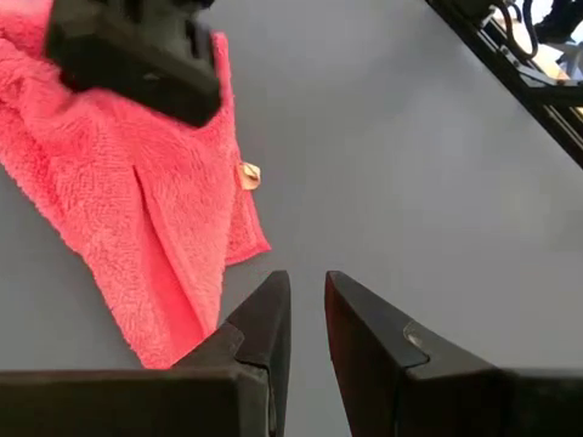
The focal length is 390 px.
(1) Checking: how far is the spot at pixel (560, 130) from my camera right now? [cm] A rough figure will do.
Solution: 50 centimetres.
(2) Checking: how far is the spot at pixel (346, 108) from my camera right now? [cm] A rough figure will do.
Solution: 36 centimetres.
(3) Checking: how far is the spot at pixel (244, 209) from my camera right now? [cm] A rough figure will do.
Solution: 27 centimetres.
